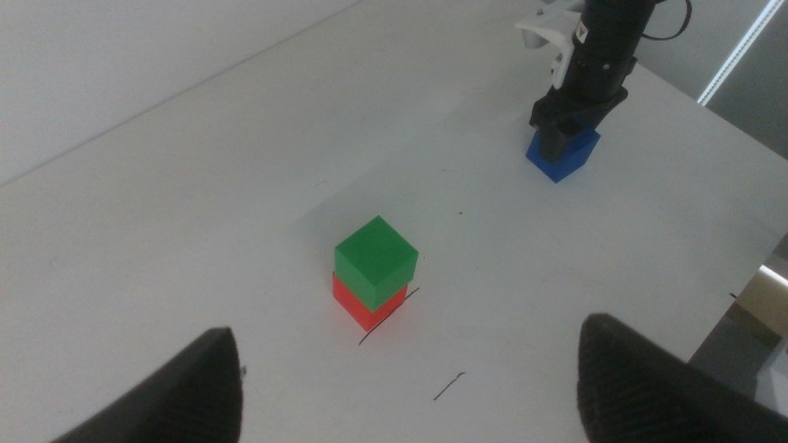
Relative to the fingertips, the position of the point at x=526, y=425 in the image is lower.
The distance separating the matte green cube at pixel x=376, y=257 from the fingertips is 0.330 metres.
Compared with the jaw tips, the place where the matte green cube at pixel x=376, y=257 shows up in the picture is higher.
